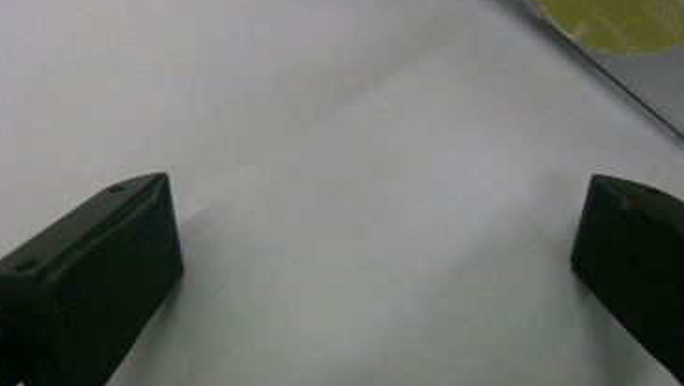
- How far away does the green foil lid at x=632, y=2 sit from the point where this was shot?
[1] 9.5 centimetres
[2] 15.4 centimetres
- [1] 9.5 centimetres
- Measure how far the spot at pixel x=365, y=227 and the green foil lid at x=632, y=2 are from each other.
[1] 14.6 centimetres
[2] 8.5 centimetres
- [2] 8.5 centimetres
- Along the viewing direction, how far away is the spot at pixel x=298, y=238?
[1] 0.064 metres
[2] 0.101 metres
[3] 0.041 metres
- [2] 0.101 metres
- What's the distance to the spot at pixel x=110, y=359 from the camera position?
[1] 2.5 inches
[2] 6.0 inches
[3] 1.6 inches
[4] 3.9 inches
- [1] 2.5 inches
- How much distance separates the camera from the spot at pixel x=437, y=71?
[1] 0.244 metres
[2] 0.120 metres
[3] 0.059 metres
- [2] 0.120 metres
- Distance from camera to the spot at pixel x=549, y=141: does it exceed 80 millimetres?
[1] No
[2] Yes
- [2] Yes
